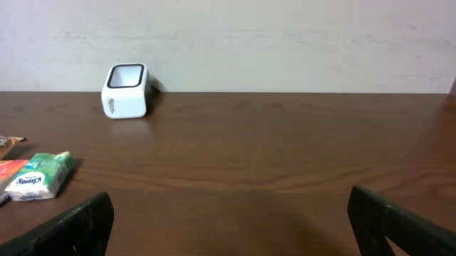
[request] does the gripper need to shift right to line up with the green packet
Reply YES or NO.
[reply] NO
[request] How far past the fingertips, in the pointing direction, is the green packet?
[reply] about 6.5 inches
